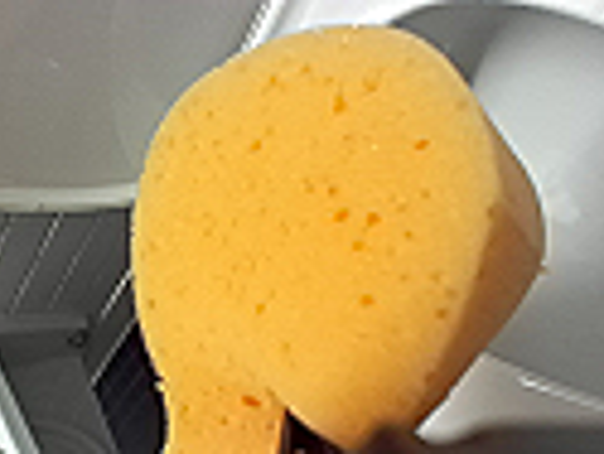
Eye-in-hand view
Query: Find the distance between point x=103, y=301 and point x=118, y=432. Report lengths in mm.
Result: 405
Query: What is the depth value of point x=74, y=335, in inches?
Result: 35.3
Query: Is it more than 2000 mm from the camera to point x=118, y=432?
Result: No
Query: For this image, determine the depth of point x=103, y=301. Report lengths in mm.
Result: 951
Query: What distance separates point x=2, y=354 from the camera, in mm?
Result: 773
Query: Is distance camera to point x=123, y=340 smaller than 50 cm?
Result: No
